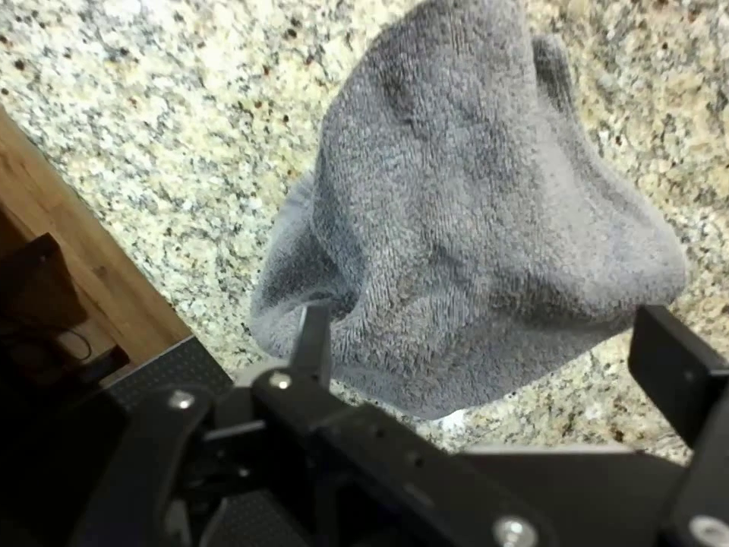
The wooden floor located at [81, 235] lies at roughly 137.7 centimetres from the camera.
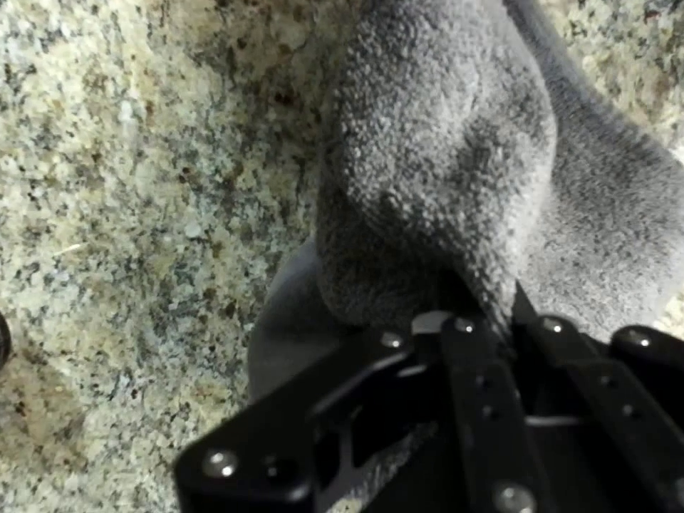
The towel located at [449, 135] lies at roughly 15.4 centimetres from the camera.
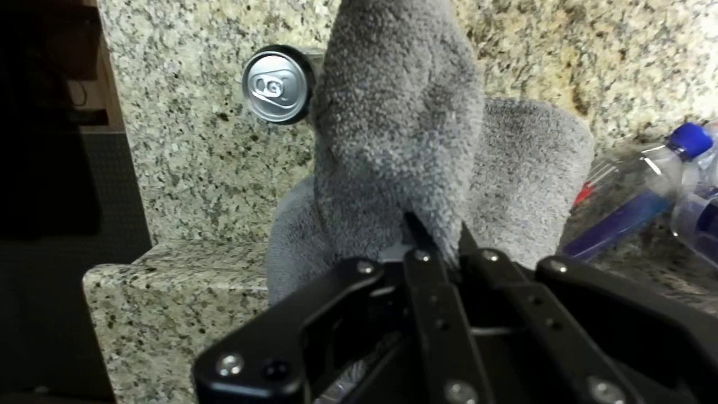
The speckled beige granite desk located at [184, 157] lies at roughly 49.7 centimetres from the camera.
